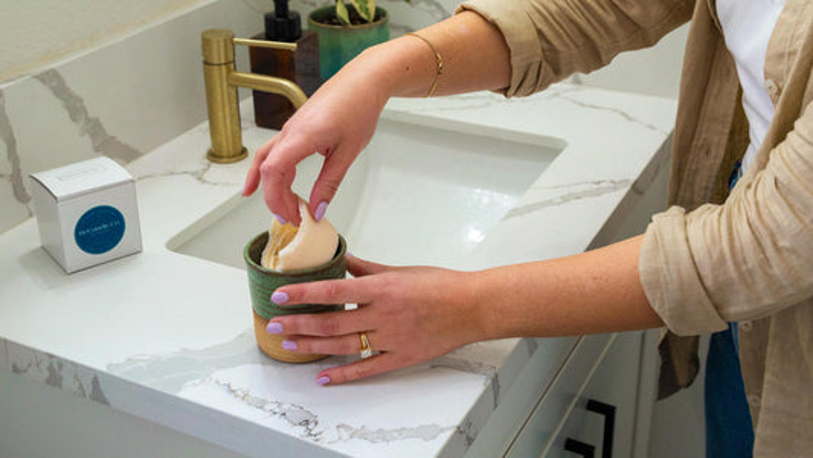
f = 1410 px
For this image, determine the depth of the gold bracelet near column 440, row 64. Use a full sentence.
The range from the camera to the gold bracelet near column 440, row 64 is 1.27 meters.
How much more distant from the viewpoint is the spot at column 226, row 52 than the white gift box near column 87, row 212? Use a full sentence.
In this image, the spot at column 226, row 52 is behind the white gift box near column 87, row 212 by roughly 0.20 meters.
Give the depth of the green ceramic jar near column 282, row 278 relative to the camera. Use a full sentence.
The green ceramic jar near column 282, row 278 lies at roughly 1.08 meters from the camera.
Judge whether the spot at column 391, row 132 lies more than 0.8 meters away from the camera.
Yes
Please compute the straight-line distance between the spot at column 226, row 52 and the green ceramic jar near column 282, row 278. Use a full sentence.
The straight-line distance between the spot at column 226, row 52 and the green ceramic jar near column 282, row 278 is 0.42 meters.
I'd like the distance from the camera to the spot at column 60, row 154. Use a full sentence.
The camera depth at the spot at column 60, row 154 is 1.38 meters.
Estimate depth: the spot at column 308, row 312. Use a full sentence.
In this image, the depth of the spot at column 308, row 312 is roughly 1.10 meters.
